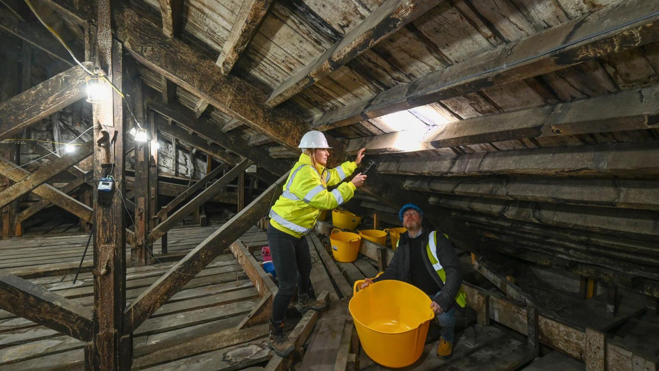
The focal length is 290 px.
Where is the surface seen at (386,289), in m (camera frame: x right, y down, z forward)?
(0.56, 1.03, 2.88)

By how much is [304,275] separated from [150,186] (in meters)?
4.03

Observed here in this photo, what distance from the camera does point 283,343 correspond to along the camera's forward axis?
8.02ft

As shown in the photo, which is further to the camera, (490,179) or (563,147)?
(490,179)

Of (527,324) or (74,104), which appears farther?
(74,104)

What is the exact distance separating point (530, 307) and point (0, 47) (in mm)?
11057

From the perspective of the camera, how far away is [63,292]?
3653mm

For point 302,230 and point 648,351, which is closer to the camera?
point 302,230

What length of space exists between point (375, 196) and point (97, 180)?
2.77 m

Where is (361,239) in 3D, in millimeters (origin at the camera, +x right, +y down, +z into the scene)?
(491, 843, 4576)

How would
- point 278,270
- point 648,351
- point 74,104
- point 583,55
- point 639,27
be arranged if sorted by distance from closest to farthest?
1. point 639,27
2. point 583,55
3. point 278,270
4. point 648,351
5. point 74,104

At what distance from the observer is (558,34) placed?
4.06ft

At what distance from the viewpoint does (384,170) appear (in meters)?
3.59

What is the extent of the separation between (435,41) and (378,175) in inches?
82.1

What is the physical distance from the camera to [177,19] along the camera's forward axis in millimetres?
2127

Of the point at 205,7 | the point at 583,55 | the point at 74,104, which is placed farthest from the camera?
the point at 74,104

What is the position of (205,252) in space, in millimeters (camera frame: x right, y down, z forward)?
(-1139, 607, 2595)

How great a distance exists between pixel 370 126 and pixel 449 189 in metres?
1.21

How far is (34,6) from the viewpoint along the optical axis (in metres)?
2.66

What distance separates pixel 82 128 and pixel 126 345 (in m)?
8.80

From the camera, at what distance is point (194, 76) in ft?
7.95

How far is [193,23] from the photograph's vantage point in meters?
2.25

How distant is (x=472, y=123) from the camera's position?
2.12m
